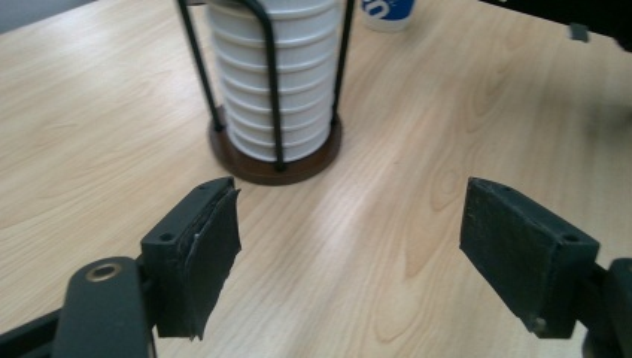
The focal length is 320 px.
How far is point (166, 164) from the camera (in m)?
0.24
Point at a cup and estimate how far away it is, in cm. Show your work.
Location: (386, 18)
Opposite edges: (362, 16), (409, 16)
Size in the image = 409 - 362 = 47 px
Actual size ≈ 5.5 cm
Depth = focal length · actual size / size in the image = 320 · 5.5 / 47 = 37.4 cm
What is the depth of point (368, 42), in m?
0.37
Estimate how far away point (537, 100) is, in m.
0.32
